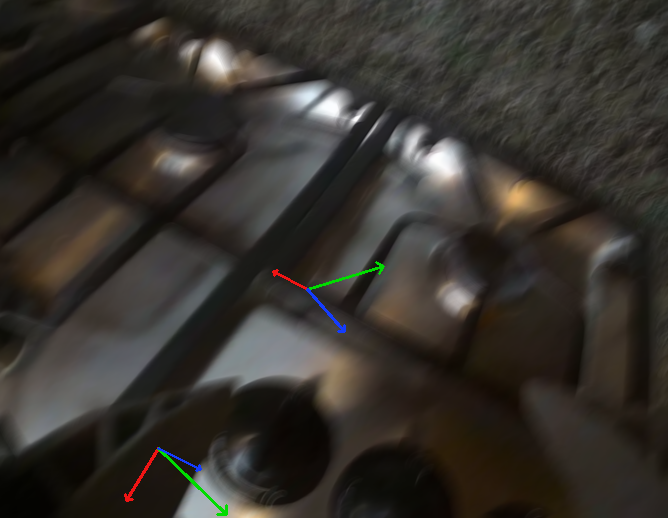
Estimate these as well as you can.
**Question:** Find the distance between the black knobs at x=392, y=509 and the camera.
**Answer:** 20.0 cm

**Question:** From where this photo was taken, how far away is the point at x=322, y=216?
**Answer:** 30.2 cm

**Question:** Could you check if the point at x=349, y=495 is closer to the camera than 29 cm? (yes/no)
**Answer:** Yes

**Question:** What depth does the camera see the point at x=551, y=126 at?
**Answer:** 40.9 cm

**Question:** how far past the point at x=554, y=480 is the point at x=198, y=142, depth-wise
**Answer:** 12.9 cm

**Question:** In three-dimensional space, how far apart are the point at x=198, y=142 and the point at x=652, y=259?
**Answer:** 39.9 cm

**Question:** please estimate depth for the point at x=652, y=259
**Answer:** 32.6 cm

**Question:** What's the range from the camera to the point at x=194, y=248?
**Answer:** 27.6 cm

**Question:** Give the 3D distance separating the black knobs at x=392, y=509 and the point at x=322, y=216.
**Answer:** 18.9 cm

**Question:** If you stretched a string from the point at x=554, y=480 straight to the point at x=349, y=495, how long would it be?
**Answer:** 12.6 cm

